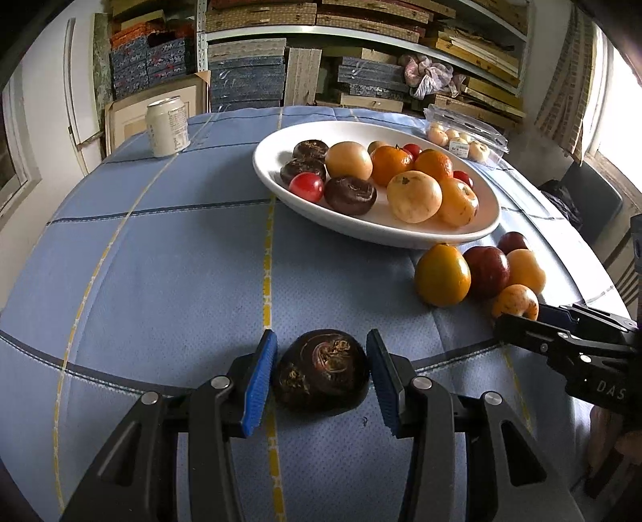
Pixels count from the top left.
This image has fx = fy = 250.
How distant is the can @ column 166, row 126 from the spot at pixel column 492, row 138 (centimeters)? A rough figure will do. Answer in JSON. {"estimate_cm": 56}
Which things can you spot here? Fruits and vegetables, an oval dish, a can, a clear plastic container, grippers, shelves, a curtain
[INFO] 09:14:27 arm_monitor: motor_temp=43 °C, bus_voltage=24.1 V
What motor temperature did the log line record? 43 °C
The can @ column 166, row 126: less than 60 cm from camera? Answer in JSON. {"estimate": true}
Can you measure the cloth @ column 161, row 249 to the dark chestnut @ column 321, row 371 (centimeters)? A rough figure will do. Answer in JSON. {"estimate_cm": 16}
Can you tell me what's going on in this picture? Black gripper jaws with blue tips are positioned around a dark, shiny round item on a blue-covered table, with a white dish of mixed produce behind it and cluttered shelves in the background.
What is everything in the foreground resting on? It's resting on a table with a blue covering marked by yellow and dark lines.
